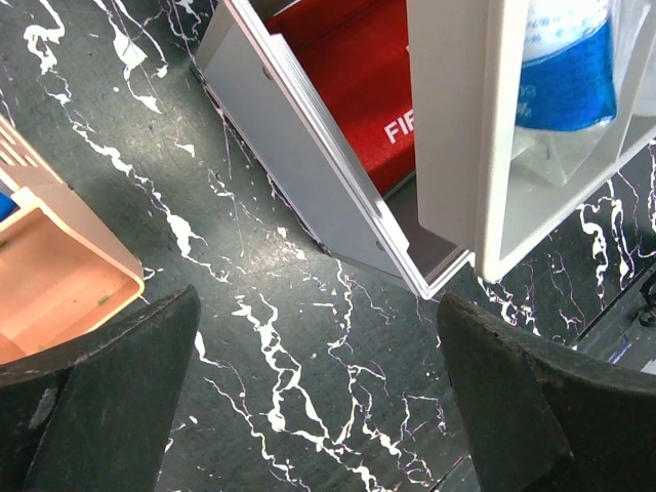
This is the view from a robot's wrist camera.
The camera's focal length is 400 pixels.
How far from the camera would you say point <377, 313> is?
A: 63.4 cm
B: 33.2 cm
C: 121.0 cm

B

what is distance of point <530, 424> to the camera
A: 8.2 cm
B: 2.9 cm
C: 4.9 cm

A

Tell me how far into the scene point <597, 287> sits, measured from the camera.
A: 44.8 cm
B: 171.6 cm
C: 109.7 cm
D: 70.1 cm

A

